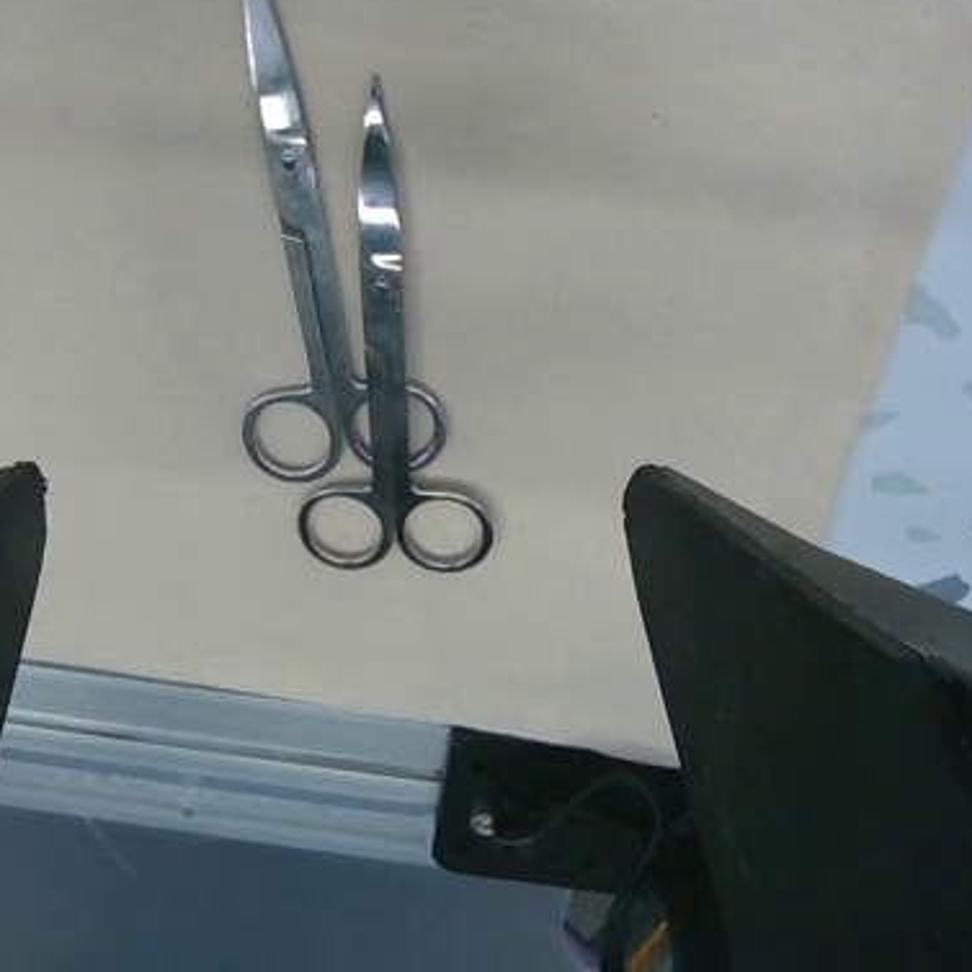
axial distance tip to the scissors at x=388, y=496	0.07 m.
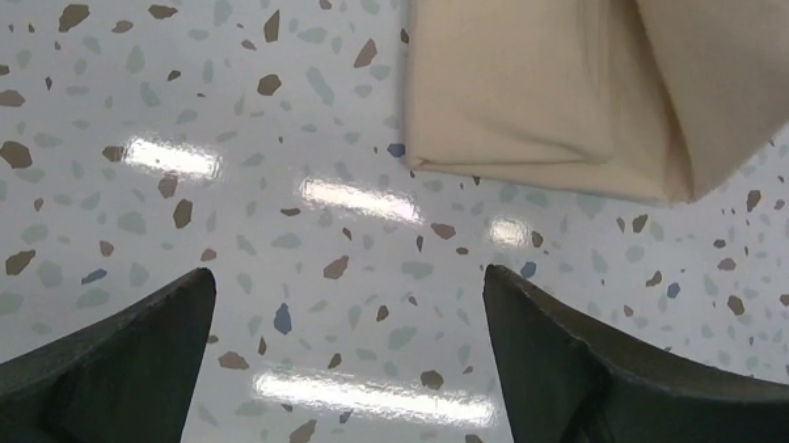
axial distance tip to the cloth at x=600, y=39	0.29 m.
